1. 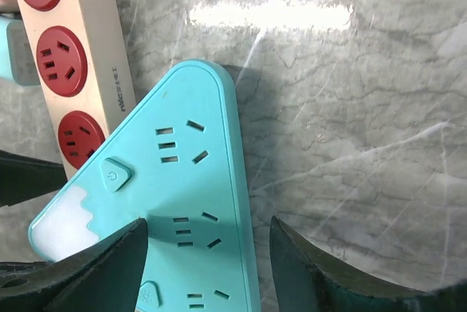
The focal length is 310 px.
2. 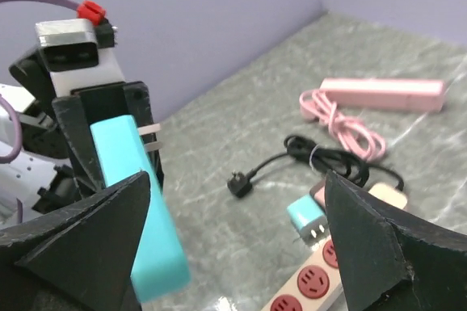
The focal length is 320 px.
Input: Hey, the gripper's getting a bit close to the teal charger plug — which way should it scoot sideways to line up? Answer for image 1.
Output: left
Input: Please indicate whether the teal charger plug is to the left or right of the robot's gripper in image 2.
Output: right
